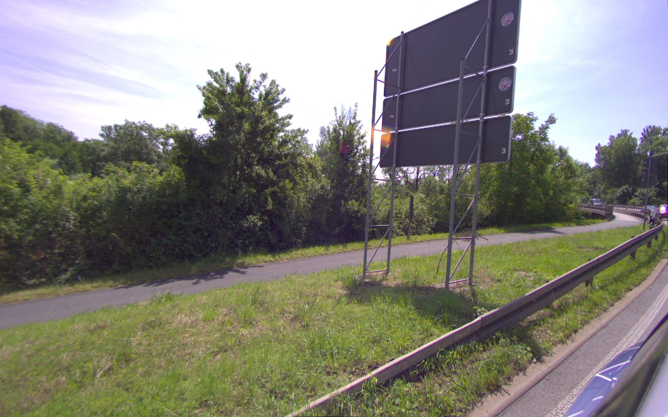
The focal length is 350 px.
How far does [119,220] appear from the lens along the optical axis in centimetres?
988

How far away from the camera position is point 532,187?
69.4 feet

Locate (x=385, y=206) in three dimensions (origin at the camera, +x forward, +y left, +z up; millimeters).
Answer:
(16634, -2708, -108)

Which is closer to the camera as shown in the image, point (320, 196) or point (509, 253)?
point (509, 253)

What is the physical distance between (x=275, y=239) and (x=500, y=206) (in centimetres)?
1527

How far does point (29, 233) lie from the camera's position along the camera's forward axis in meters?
8.75

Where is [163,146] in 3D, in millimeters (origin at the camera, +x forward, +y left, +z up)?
(10619, 5105, 1709)

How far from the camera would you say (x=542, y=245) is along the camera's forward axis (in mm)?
11718

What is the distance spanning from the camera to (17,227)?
875 centimetres

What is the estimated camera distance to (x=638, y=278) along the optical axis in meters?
6.72

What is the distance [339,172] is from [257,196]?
14.8 feet

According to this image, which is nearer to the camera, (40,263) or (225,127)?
(40,263)

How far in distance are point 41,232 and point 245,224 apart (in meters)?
5.34

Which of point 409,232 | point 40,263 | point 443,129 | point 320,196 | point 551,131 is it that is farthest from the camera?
point 551,131

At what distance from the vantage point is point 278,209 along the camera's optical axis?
12622mm

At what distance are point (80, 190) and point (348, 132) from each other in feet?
33.0

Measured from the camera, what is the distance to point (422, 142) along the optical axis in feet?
23.4

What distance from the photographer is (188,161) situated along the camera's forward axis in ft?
36.9

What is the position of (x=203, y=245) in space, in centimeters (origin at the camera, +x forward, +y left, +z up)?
(1088, 398, -125)

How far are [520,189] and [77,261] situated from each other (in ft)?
67.7

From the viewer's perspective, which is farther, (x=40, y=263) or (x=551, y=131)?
(x=551, y=131)

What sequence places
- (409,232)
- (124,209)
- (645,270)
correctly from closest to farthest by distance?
1. (645,270)
2. (124,209)
3. (409,232)

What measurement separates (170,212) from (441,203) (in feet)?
47.9
